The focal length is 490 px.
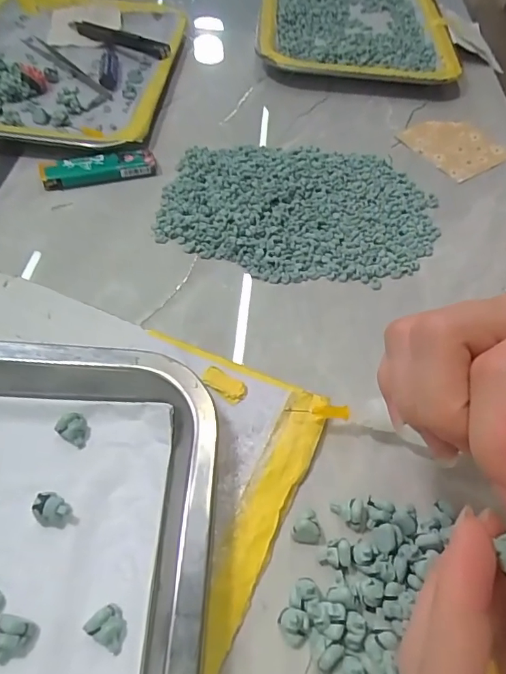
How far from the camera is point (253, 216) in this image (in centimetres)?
32.3

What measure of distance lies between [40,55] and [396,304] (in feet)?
1.360

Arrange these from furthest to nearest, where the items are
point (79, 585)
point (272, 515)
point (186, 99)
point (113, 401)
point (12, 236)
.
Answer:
point (186, 99)
point (12, 236)
point (113, 401)
point (272, 515)
point (79, 585)

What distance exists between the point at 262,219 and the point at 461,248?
0.139 meters

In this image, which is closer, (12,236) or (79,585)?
(79,585)

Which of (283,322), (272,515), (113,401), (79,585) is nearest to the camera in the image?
(79,585)

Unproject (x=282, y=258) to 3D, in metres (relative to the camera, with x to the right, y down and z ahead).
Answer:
(0.019, -0.050, 0.310)

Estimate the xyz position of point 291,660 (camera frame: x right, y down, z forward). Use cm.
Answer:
(1.5, 12.4, 18.7)

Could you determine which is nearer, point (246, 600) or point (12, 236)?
point (246, 600)

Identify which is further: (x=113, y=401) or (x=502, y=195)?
(x=502, y=195)

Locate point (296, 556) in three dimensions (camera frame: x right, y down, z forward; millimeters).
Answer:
(18, 93, 207)

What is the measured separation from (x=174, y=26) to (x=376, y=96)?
229 millimetres

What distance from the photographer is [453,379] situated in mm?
142

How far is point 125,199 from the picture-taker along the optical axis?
0.346 meters

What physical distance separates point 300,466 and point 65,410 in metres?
0.114

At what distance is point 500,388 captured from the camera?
13.2 cm

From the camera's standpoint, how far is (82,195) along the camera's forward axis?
347mm

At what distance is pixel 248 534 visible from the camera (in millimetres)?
209

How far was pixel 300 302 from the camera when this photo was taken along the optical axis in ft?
0.980

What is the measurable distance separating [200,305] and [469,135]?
29.7 centimetres

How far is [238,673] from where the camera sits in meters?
0.183

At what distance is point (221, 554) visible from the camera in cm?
20.3

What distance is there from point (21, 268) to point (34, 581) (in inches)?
7.19
